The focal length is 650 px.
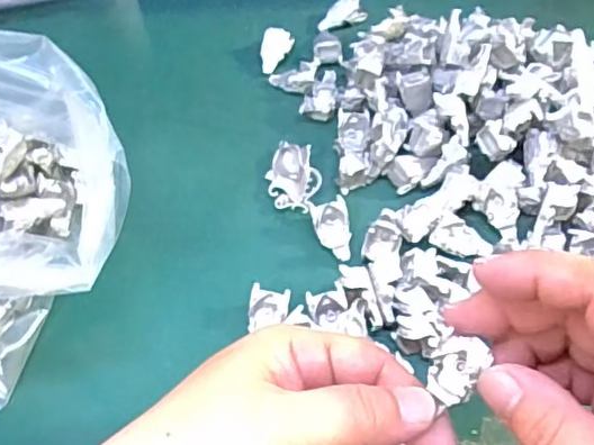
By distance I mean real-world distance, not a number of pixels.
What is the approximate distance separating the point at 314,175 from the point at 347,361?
13.8 centimetres

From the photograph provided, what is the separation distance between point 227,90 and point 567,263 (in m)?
0.27

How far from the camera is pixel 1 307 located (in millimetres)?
304

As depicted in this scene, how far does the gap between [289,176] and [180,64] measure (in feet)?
0.40

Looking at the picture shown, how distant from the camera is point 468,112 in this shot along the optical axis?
355 millimetres

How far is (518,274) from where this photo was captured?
0.19 metres

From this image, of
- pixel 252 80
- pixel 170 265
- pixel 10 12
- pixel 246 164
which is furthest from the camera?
pixel 10 12

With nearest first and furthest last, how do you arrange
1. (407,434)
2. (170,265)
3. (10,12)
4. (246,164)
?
(407,434) < (170,265) < (246,164) < (10,12)

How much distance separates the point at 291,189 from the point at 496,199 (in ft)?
0.35

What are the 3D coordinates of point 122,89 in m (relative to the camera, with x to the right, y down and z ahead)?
(-0.108, -0.083, 0.400)

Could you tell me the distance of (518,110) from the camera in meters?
0.33

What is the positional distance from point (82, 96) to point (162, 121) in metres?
0.11

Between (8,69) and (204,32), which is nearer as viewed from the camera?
(8,69)

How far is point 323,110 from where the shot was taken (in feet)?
1.21

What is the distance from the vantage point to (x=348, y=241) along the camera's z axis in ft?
1.08

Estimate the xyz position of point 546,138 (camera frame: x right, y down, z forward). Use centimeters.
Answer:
(12.7, -4.3, 33.0)

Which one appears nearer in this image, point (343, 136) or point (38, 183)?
point (38, 183)

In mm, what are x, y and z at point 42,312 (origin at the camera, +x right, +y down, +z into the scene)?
(-124, 44, 313)

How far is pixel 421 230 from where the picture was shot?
1.054ft

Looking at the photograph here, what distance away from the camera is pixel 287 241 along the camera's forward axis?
13.14 inches

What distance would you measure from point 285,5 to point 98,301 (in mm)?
244

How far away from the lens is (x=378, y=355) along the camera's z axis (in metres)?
0.23

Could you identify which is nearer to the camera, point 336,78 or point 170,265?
point 170,265
